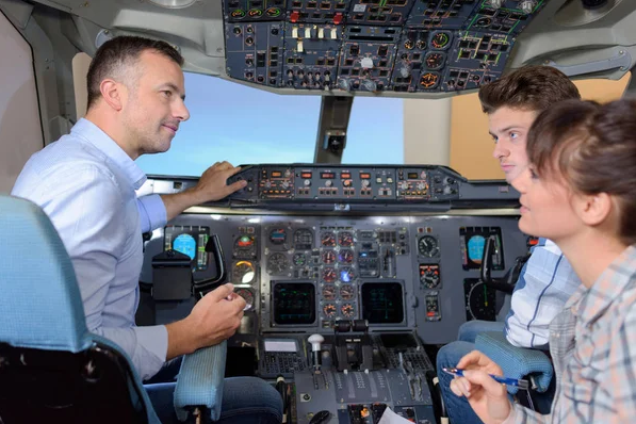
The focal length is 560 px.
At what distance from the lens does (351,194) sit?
3.56 meters

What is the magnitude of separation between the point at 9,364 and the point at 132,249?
68 centimetres

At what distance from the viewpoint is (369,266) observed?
12.4 ft

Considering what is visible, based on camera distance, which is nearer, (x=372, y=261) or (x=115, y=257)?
(x=115, y=257)

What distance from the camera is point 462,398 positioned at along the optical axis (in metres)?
1.92

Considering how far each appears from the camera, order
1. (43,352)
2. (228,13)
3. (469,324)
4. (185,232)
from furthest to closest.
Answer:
(185,232) > (228,13) > (469,324) > (43,352)

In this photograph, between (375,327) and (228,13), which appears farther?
(375,327)

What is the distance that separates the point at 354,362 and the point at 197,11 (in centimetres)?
204

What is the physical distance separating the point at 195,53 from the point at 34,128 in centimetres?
95

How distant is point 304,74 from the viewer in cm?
334

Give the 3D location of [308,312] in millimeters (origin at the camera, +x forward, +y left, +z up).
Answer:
(3664, 62, -653)

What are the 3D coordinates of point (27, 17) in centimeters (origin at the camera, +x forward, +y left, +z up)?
(270, 139, 93)

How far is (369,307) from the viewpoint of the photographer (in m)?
3.73

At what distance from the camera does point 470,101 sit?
7.26m

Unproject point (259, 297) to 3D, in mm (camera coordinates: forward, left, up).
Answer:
(3640, 378, -553)

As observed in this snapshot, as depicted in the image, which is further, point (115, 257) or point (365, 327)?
point (365, 327)

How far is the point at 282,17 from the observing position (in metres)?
2.97

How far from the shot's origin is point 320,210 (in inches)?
145

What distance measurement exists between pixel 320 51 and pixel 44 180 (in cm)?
213

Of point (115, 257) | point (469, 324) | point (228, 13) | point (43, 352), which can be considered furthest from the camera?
point (228, 13)

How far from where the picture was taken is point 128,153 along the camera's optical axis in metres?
1.86

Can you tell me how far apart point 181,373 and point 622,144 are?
3.35 ft

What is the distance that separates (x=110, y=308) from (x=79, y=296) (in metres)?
0.68
